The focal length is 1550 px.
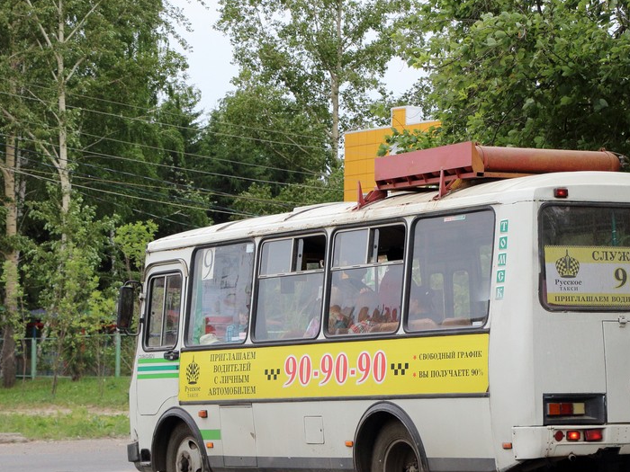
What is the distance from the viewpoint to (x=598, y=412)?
38.6 feet

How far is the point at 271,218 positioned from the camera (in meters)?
15.6

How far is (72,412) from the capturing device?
43.5 meters

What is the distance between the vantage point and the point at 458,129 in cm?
1915

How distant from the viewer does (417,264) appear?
13105 mm

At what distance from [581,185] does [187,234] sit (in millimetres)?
5719

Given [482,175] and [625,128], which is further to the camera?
[625,128]

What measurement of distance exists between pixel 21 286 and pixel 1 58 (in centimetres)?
975

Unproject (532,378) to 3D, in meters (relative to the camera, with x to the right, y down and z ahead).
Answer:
(1.64, 1.07, 11.61)

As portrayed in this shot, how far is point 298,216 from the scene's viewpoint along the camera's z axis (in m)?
15.1

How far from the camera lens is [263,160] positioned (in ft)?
245

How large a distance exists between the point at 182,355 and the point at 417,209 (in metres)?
4.03

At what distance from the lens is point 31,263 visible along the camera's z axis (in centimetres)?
5630

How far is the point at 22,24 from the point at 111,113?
5.82 meters

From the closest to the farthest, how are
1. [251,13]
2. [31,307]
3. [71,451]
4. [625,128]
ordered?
[625,128] < [71,451] < [251,13] < [31,307]

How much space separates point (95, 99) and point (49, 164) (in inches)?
115

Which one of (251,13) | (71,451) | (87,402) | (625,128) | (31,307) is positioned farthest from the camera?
(31,307)

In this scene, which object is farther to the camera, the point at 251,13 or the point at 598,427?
the point at 251,13

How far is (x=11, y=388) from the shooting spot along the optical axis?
188 ft

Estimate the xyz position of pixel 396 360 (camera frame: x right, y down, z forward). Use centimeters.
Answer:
(69, 107, 1314)

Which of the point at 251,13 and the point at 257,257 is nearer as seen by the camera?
the point at 257,257

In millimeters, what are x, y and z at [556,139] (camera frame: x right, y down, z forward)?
(2808, -1120, 17864)

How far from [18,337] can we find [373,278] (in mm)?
45407
